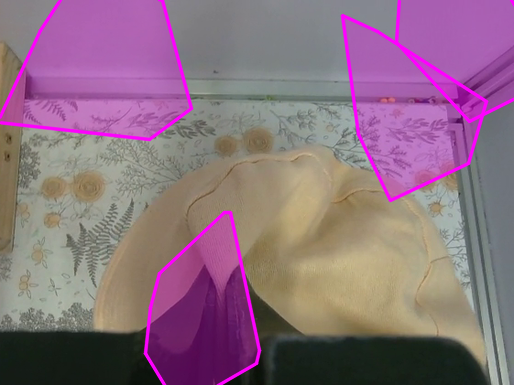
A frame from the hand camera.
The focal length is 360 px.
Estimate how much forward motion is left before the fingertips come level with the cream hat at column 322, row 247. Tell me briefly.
I'd say 1.9 centimetres.
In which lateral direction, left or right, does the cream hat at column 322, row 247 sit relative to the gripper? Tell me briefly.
Easy: right.
